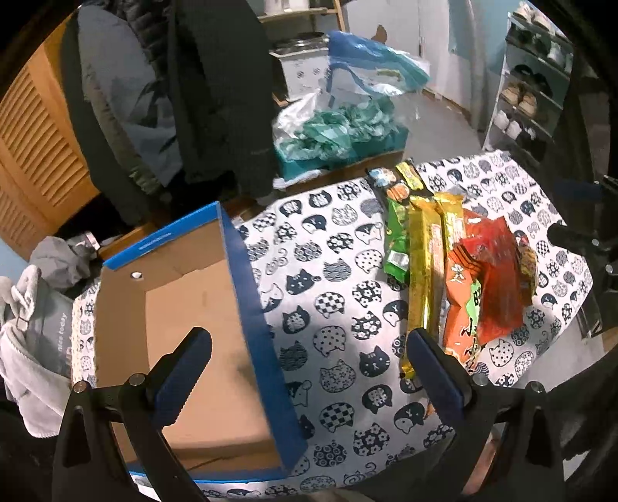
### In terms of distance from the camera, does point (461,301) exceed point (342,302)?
nope

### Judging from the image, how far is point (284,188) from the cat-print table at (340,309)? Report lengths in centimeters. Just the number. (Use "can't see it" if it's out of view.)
33.8

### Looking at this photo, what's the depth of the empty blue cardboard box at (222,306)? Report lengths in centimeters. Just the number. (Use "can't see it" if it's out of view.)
32.8

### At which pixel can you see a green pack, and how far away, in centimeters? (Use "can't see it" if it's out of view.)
(398,239), 30.4 centimetres

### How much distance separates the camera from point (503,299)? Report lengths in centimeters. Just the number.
20.3

